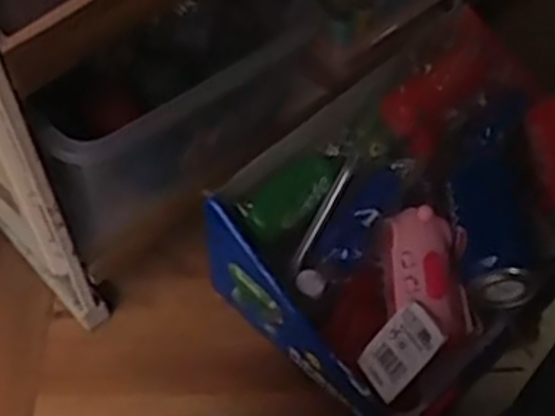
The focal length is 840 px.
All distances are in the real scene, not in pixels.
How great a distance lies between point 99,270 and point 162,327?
0.294ft

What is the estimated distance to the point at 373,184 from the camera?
2.374ft

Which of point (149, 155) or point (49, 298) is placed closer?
point (149, 155)

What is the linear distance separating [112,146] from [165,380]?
0.25 metres

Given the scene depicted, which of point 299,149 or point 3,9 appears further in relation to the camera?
point 299,149

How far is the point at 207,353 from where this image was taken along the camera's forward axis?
76.3 centimetres

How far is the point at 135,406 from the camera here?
729 millimetres

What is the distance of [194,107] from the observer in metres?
0.64

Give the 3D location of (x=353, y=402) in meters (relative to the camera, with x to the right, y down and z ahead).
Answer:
(0.062, 0.160, 0.691)

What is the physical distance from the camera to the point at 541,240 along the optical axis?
2.362 ft

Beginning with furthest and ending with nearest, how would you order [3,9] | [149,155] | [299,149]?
[299,149] > [149,155] > [3,9]

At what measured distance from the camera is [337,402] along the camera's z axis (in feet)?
2.29

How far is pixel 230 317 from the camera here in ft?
2.55

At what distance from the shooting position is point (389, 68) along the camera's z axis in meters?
0.76

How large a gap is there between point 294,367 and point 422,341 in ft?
0.43

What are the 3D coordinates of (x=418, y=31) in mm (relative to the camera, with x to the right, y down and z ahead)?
(131, -165, 777)

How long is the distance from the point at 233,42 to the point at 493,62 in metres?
0.24

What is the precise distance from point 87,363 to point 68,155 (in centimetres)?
24.0

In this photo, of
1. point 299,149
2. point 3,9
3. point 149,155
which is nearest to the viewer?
point 3,9

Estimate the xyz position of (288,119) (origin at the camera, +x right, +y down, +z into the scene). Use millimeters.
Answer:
(10, -84, 801)

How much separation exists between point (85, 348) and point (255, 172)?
22.5 centimetres

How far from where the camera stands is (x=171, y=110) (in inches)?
24.09
